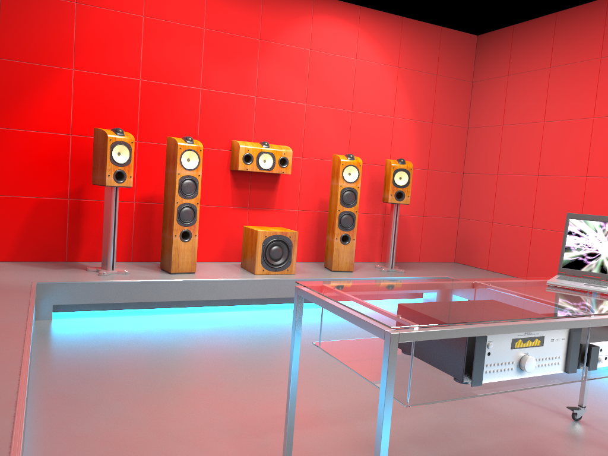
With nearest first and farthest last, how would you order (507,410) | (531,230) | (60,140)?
(507,410) → (60,140) → (531,230)

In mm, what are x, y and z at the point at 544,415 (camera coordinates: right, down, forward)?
(1145, 896, 2511)

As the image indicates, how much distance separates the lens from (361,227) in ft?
17.6

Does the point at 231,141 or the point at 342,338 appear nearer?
the point at 342,338

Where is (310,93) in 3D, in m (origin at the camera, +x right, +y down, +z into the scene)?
(0.06, -1.26, 4.95)

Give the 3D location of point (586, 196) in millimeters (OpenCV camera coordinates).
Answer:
(2422, -267, 4518)

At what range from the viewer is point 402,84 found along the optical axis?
5.38 meters

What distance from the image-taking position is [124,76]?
4.22 m

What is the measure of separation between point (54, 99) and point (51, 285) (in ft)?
4.92

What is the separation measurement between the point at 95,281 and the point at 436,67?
400 centimetres

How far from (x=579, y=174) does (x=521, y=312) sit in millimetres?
3590

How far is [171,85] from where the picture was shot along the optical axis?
439cm

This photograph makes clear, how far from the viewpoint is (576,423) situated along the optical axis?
2452 mm

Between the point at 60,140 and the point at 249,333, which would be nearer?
the point at 249,333

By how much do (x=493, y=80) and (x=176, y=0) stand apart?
10.7 ft

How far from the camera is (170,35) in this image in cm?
434

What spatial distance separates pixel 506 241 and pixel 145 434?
4236mm

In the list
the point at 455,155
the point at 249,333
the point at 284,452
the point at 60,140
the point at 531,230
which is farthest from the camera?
the point at 455,155

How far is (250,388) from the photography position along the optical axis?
258cm

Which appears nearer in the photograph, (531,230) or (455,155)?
(531,230)

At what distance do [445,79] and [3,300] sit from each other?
4602mm

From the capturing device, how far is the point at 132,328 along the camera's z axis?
3410 millimetres

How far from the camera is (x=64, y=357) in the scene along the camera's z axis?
2.80 m
